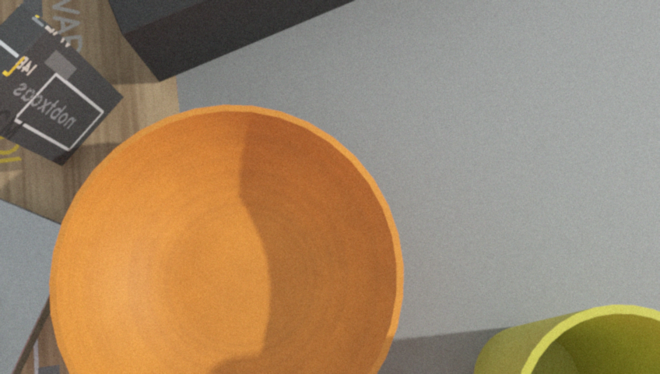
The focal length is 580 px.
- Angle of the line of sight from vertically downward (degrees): 11
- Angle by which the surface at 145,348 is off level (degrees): 43
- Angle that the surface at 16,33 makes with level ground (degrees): 0
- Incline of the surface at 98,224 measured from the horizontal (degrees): 60
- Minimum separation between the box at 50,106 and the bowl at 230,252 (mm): 35
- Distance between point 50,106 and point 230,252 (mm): 108
